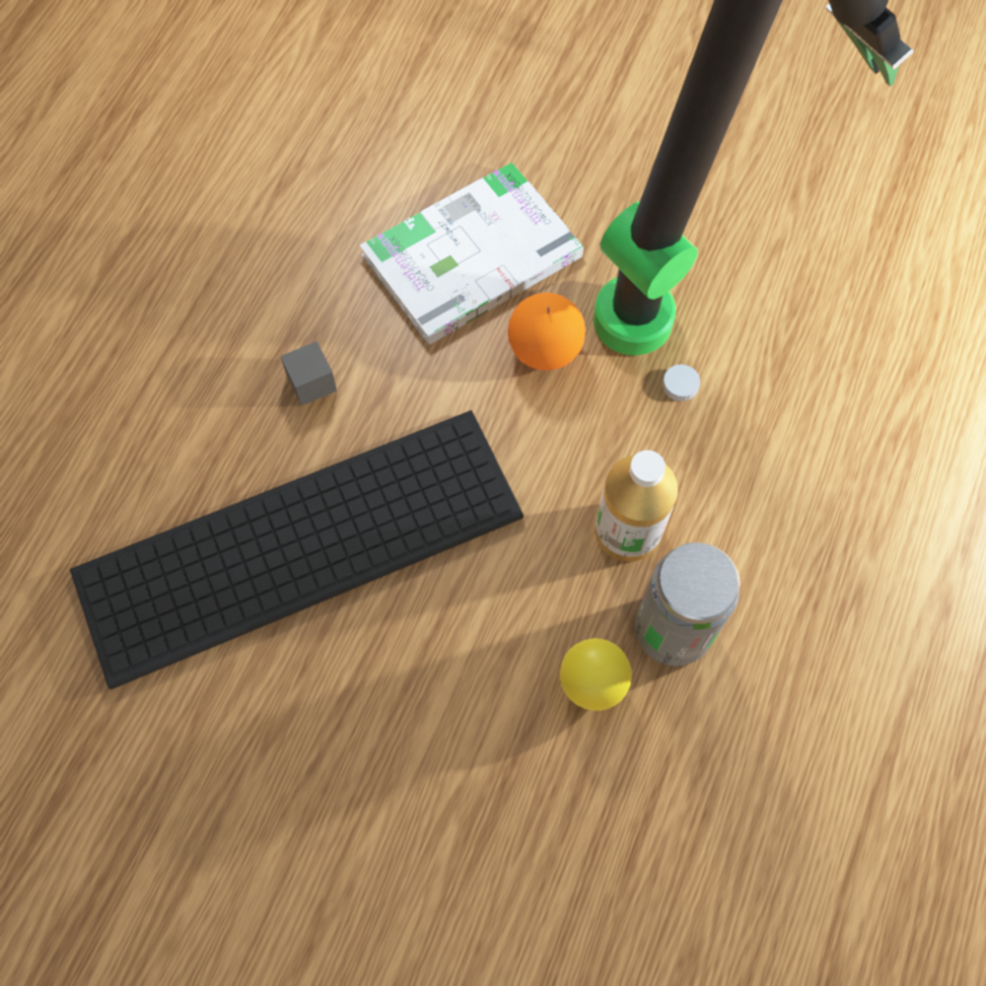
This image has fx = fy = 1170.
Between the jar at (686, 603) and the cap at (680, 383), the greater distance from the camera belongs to the cap.
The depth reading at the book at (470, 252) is 129.3 cm.
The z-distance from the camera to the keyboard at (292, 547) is 115.7 cm.
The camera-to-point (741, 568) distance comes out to 117.0 cm.
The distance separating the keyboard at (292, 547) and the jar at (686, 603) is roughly 39.9 cm.
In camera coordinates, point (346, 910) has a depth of 104.0 cm.
